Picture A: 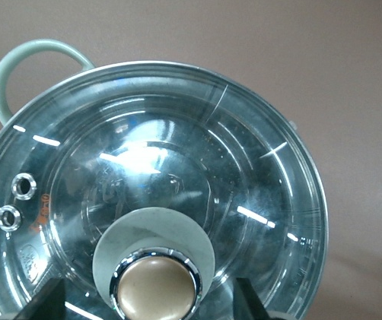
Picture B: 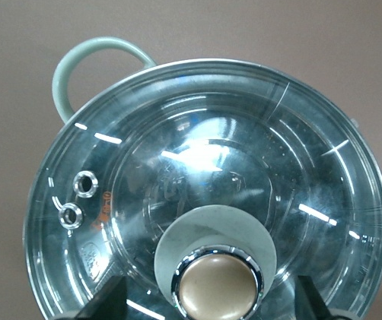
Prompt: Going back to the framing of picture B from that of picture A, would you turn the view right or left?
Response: left

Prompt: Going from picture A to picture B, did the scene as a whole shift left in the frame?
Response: no

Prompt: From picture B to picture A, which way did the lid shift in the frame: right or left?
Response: left

